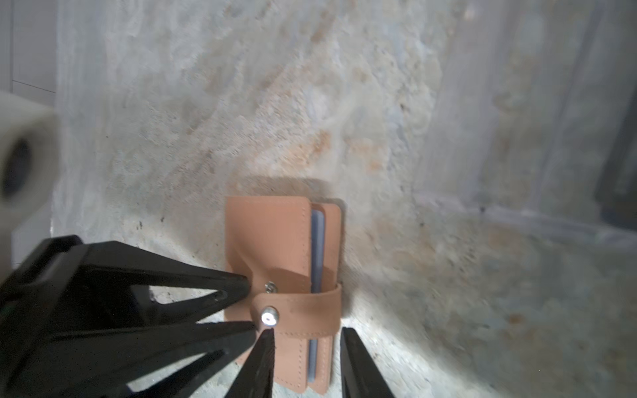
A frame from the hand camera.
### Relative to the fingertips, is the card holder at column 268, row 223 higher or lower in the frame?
higher

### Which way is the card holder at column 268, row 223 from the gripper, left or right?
left

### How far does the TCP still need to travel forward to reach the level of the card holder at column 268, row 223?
roughly 5.4 cm

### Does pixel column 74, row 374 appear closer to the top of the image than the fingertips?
no

